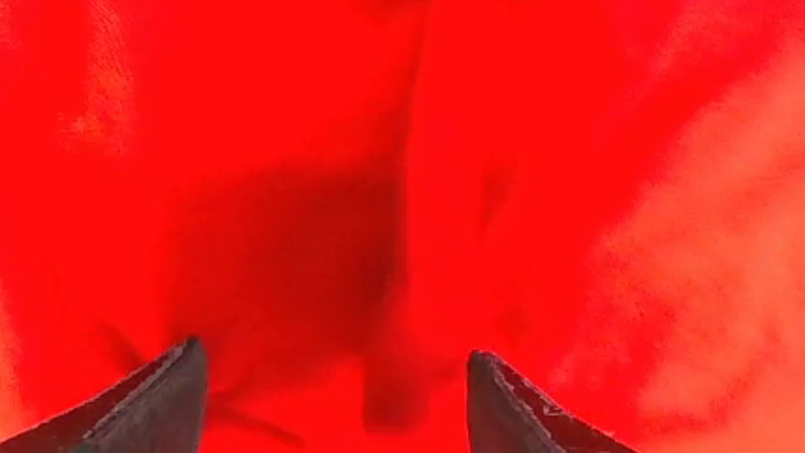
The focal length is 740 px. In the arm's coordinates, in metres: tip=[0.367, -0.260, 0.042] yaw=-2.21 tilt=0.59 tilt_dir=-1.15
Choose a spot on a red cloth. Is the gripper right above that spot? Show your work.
Red cloth: pixel (356, 104)
Spot straight below the gripper: (312, 326)
Error right in the picture: about 0.010 m
Error up in the picture: about 0.049 m
Picture right, in the arm's axes = (cos(yaw), sin(yaw)) = (cos(-2.21), sin(-2.21)) = (-0.597, -0.803)
Picture up, in the arm's axes = (-sin(yaw), cos(yaw)) = (0.803, -0.597)
Move = error right * picture right + error up * picture up = 0.010 * (-0.597, -0.803) + 0.049 * (0.803, -0.597) = (0.033, -0.037) m
Goal = tip + move = (0.367, -0.260) + (0.033, -0.037) = (0.400, -0.297) m
Length of the move = sqrt(0.033^2 + (-0.037)^2) = 0.050 m
Lined up (within 0.02 m)? 0.050 >= 0.02, so no
